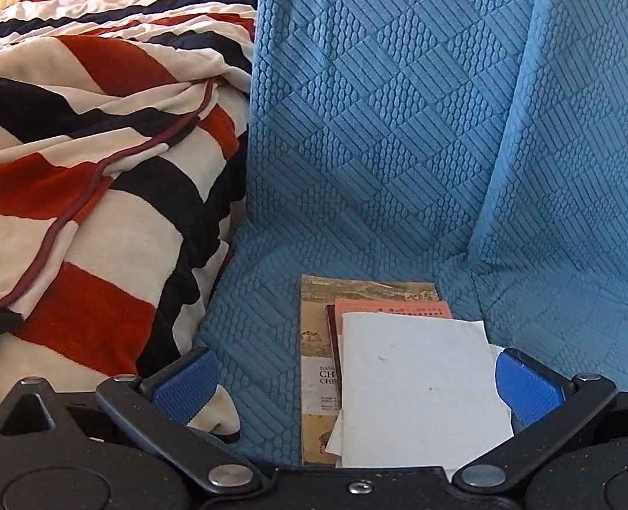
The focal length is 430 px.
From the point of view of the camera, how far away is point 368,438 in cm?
36.4

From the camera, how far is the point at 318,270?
600mm

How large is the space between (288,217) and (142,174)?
25.0 centimetres

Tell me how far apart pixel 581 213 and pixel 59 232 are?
0.683 metres

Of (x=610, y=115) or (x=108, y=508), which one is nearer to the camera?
(x=108, y=508)

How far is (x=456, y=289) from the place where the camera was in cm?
59.0

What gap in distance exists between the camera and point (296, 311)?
542 millimetres

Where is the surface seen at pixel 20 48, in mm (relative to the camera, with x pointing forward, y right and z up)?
(431, -406, 271)

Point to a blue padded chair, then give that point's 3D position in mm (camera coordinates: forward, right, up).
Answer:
(396, 126), at (557, 109, 174)

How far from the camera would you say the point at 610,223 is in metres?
0.574

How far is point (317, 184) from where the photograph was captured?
2.036 feet

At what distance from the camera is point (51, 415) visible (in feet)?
0.239

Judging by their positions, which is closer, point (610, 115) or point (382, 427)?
point (382, 427)

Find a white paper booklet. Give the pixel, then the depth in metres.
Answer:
(419, 390), 0.410 metres

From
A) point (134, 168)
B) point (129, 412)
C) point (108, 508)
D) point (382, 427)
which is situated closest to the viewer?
point (108, 508)

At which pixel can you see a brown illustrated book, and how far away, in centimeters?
[314, 344], 49.8 centimeters

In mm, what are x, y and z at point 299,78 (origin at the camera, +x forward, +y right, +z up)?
(535, -23, 232)

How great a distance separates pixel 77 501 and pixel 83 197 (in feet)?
1.315

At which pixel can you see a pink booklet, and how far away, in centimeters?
[390, 308], 52.0 centimeters

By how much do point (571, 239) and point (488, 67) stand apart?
31.0cm

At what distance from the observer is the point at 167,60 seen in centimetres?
57.6
